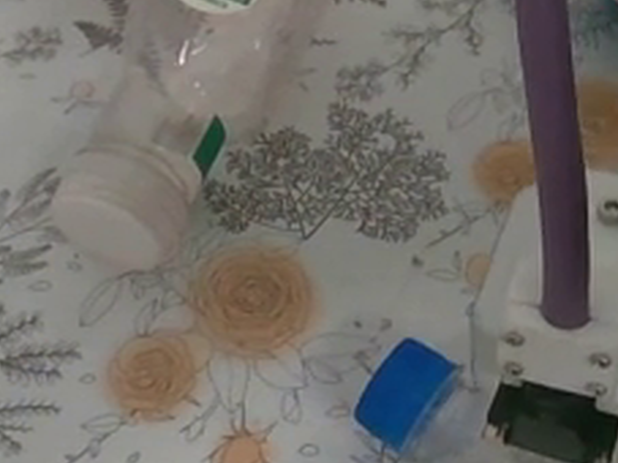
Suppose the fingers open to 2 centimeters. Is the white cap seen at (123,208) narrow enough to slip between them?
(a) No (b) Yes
(a) No
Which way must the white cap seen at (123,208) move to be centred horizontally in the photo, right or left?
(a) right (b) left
(a) right
